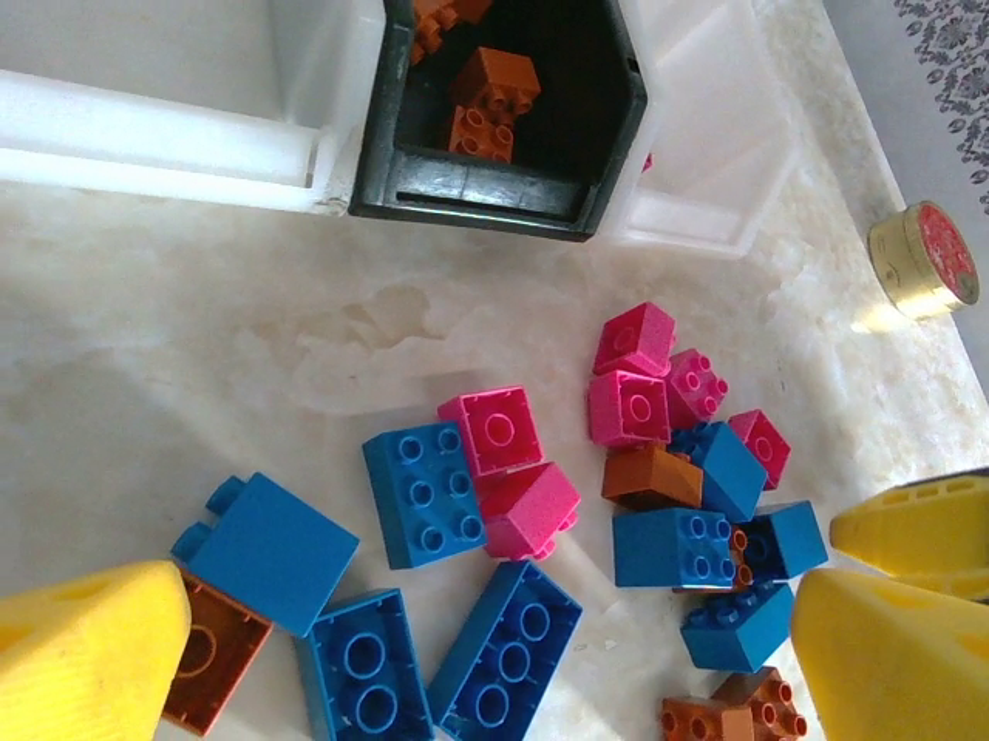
<question>Suppose the small blue brick near [674, 547] was accidentally set down in the flatter blue brick near [362, 683]'s spot. To return it, should it go left or right in this view?</question>
<answer>right</answer>
<question>Does nudging the blue lego near [280, 556] toward the right edge of the picture mean closing in on the small blue brick near [674, 547] sideways?</question>
<answer>yes</answer>
<question>Scanning the photo bottom row first and moving up, which gets encountered earlier, the flatter blue brick near [362, 683] or the small blue brick near [674, 547]?</question>
<answer>the flatter blue brick</answer>
